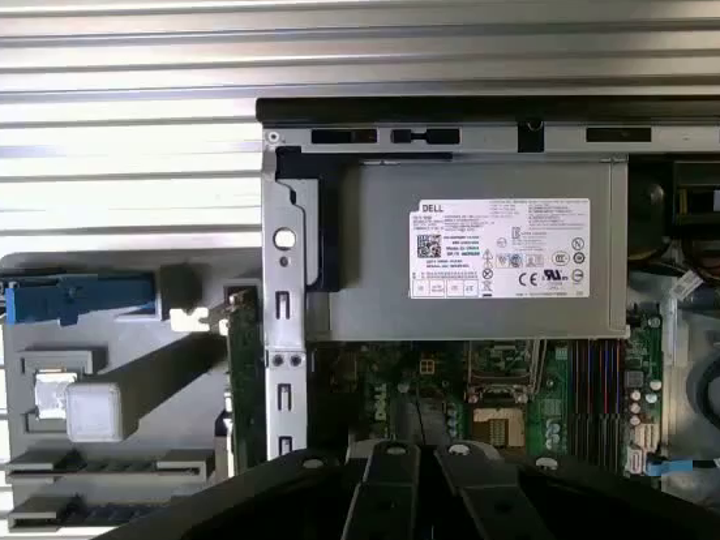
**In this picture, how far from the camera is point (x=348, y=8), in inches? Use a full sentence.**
The depth of point (x=348, y=8) is 14.5 inches.

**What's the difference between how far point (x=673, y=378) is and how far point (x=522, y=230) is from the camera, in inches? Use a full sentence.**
The depth gap between point (x=522, y=230) and the farther point (x=673, y=378) is 6.0 inches.

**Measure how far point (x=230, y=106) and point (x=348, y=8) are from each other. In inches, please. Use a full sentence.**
Going straight from point (x=230, y=106) to point (x=348, y=8) covers 4.4 inches.

